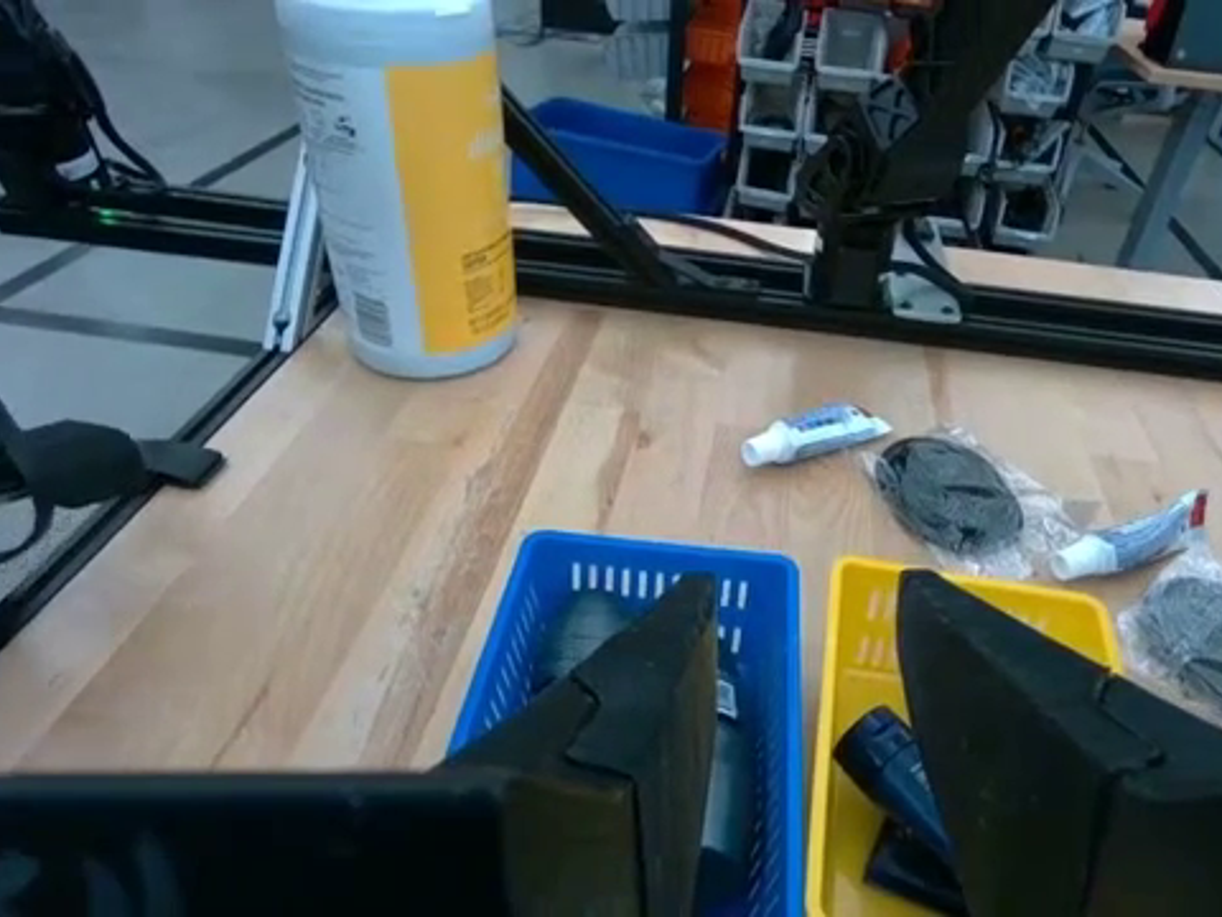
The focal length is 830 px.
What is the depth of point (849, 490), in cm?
46.8
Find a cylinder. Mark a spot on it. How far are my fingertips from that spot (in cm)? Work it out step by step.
Where the fingertips would meet: pixel (805, 605), depth ≈ 10.9 cm
Cylinder: pixel (406, 177), depth ≈ 43.5 cm
Ahead = object depth - fingertip depth = 43.5 - 10.9 = 32.6 cm
Right of the fingertips ≈ -17.9 cm
Down from the fingertips ≈ -17.1 cm
Total distance = √(ahead² + right² + down²) = √(32.6² + (-17.9)² + (-17.1)²) = 40.9 cm
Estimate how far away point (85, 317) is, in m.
2.05
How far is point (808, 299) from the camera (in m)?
0.60
